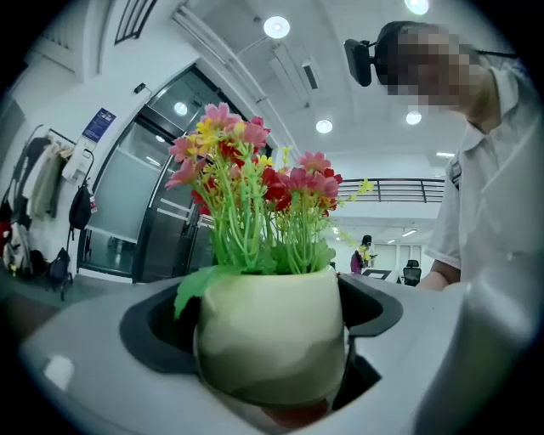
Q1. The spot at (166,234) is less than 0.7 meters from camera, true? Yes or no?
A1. no

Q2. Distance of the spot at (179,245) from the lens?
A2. 2.01 meters

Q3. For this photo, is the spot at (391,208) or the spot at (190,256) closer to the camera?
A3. the spot at (190,256)

